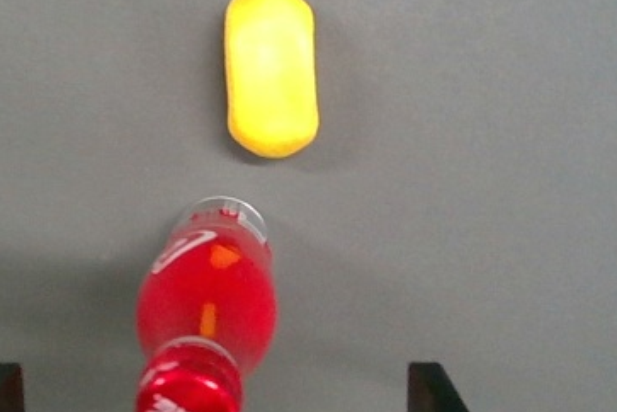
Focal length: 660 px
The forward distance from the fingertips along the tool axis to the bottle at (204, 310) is 5.0 centimetres.
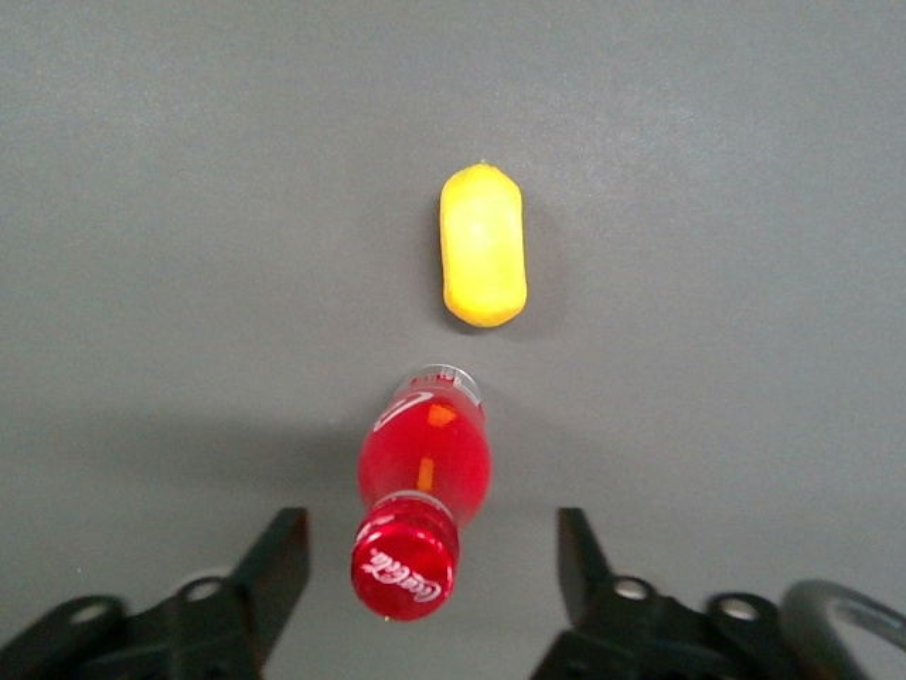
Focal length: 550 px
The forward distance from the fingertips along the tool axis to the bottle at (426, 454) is 2.7 centimetres.
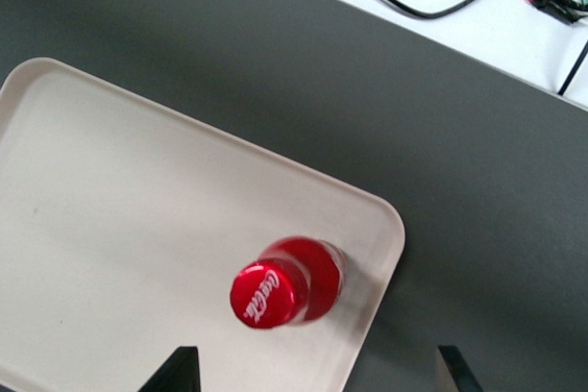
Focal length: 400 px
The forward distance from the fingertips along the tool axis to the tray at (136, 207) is 20.0 centimetres.
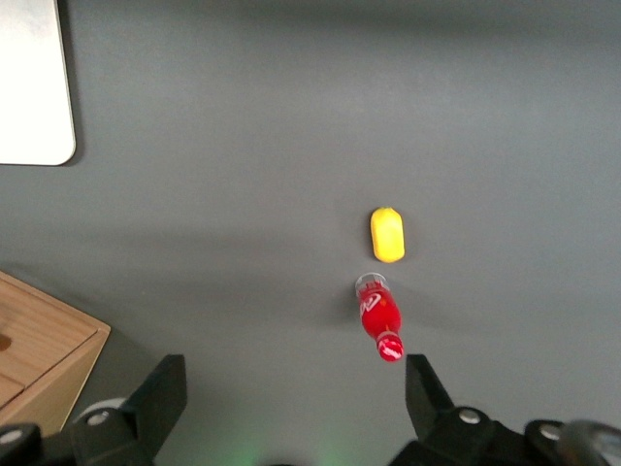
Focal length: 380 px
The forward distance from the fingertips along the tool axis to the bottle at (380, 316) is 30.5 centimetres.
